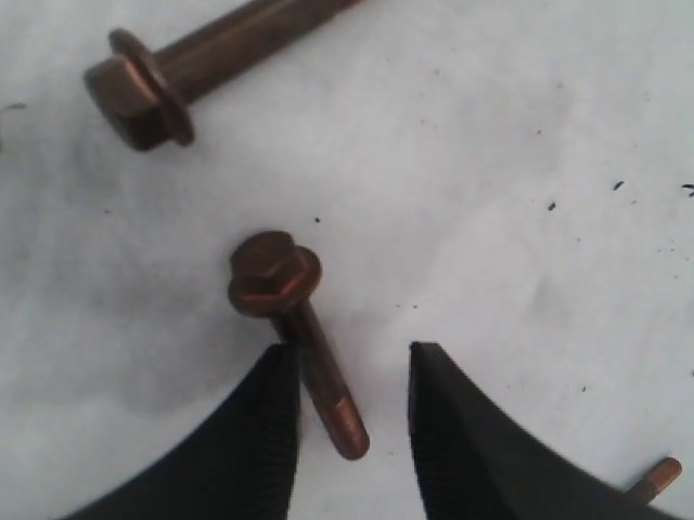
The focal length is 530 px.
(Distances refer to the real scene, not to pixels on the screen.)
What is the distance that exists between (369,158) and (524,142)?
0.052 metres

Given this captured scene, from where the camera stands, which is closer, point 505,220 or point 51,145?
point 51,145

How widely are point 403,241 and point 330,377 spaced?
40 mm

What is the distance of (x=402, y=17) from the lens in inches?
4.78

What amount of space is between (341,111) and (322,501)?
0.373ft

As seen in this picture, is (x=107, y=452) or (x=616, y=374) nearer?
(x=107, y=452)

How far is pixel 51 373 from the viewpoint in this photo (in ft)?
0.355

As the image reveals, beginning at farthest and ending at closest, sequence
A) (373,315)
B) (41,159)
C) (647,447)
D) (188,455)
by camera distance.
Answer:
1. (647,447)
2. (373,315)
3. (41,159)
4. (188,455)

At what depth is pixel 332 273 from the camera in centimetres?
13.5

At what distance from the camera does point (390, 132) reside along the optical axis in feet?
0.426

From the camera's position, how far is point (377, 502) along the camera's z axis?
173 millimetres

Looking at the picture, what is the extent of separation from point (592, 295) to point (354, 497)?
0.110 metres

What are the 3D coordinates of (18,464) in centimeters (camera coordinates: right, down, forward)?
(-6.7, 4.7, 11.1)

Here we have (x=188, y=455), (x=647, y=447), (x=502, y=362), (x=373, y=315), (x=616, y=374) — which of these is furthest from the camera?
(x=647, y=447)

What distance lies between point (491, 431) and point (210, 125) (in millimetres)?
76

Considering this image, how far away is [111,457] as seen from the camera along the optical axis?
0.396ft

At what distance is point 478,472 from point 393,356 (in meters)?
0.086

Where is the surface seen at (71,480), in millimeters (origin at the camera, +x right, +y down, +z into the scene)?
(-60, 53, 118)

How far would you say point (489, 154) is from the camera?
149 millimetres

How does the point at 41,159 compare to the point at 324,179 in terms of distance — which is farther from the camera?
the point at 324,179

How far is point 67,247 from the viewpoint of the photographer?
4.01 inches

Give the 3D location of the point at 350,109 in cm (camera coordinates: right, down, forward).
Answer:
(0.1, -2.9, 12.2)

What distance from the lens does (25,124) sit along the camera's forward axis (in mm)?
92
